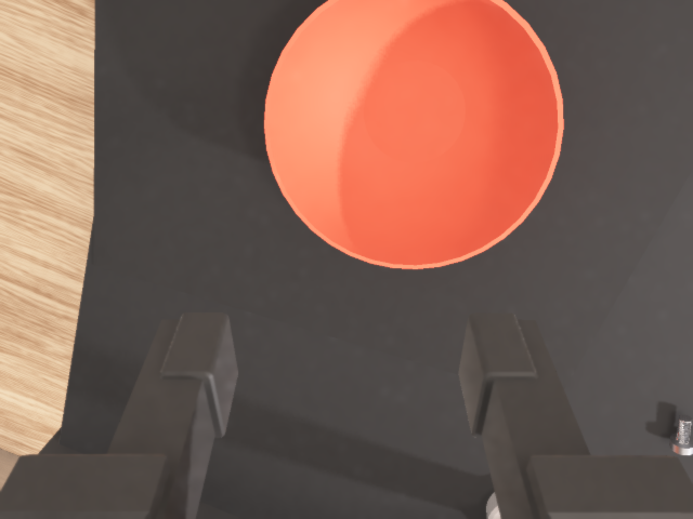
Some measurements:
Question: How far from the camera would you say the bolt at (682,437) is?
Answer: about 47.1cm

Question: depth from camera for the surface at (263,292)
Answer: about 49.1cm

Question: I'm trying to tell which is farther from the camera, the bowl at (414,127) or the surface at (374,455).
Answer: the surface at (374,455)

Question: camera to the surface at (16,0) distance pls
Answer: about 119.8cm

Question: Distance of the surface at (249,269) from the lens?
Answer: about 48.2cm

